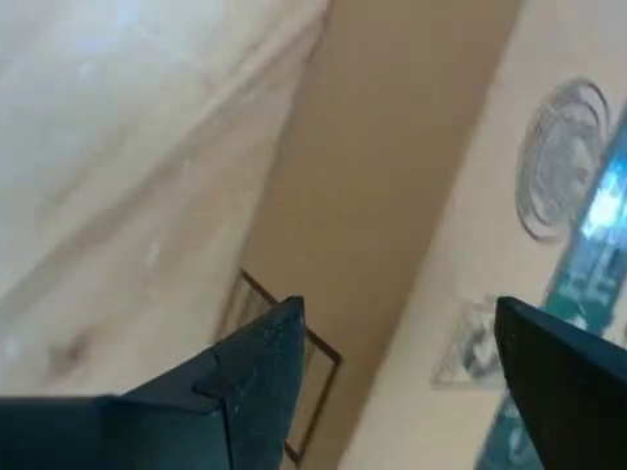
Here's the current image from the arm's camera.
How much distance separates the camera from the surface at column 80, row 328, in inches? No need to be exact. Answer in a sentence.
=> Looking through the camera, the surface at column 80, row 328 is about 7 in away.
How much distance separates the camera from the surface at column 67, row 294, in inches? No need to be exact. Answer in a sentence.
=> Looking through the camera, the surface at column 67, row 294 is about 6 in away.
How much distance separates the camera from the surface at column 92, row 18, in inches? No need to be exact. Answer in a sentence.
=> Looking through the camera, the surface at column 92, row 18 is about 6 in away.
